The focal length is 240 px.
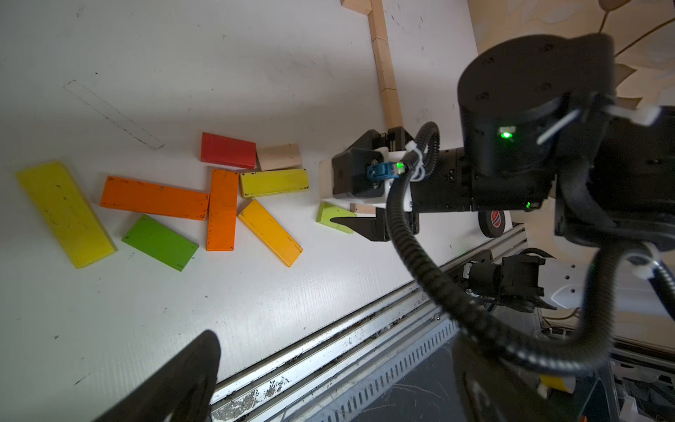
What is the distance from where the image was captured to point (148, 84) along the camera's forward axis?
0.848ft

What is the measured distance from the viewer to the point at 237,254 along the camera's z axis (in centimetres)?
28.7

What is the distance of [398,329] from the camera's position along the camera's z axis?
0.399 metres

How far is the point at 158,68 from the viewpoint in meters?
0.264

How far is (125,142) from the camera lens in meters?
0.244

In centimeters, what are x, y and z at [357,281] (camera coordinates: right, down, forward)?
(3.3, 10.5, 37.1)

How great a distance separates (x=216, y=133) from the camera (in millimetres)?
288

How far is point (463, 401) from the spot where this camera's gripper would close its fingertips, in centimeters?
5.1

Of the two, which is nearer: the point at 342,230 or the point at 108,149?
the point at 108,149

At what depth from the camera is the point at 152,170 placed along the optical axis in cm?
25.3

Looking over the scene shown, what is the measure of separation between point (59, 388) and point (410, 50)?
0.675 metres

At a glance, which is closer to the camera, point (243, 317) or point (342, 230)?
point (243, 317)

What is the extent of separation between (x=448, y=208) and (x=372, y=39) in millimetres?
370

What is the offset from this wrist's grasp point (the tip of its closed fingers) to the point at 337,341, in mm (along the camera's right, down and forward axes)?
(1, 127, 244)

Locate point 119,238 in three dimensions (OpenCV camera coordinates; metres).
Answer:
(-0.217, 0.026, 0.234)

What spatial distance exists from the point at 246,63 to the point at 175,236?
227mm

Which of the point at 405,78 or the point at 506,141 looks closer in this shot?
the point at 506,141

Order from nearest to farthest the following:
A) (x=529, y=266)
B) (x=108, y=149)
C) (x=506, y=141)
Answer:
(x=506, y=141) → (x=108, y=149) → (x=529, y=266)

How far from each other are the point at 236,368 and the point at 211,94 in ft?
1.017

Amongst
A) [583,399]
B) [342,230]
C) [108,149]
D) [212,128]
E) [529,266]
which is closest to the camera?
[108,149]

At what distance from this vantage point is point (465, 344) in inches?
3.29

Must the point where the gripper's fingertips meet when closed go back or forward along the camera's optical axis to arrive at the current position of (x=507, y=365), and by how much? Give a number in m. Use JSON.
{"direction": "back", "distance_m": 0.019}

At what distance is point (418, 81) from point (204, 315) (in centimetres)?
54.4

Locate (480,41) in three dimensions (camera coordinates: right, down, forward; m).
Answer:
(0.425, -0.467, 0.692)

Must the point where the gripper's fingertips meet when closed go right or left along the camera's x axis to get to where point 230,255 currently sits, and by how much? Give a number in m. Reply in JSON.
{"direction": "left", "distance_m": 0.128}

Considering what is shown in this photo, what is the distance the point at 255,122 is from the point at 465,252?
0.491 metres

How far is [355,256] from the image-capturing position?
14.70 inches
